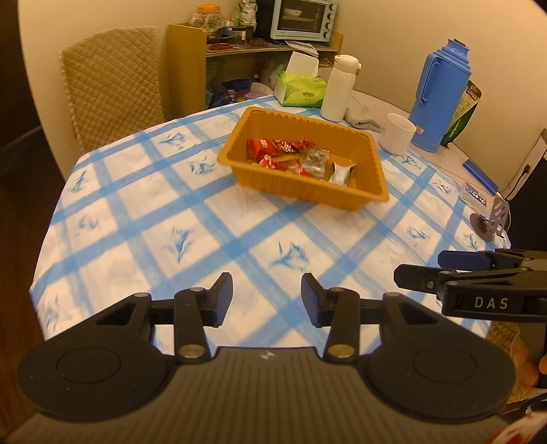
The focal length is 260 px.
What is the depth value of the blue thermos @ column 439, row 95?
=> About 53.2 cm.
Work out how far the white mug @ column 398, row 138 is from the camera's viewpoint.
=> About 54.5 cm.
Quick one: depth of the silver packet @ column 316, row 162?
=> About 46.9 cm.
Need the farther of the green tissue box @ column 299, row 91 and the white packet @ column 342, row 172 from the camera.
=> The green tissue box.
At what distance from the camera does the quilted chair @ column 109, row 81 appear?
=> About 81.2 cm.
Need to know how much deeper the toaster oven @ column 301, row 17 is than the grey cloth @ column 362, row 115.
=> About 43.7 cm.
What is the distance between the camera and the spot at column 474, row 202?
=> About 48.8 cm.
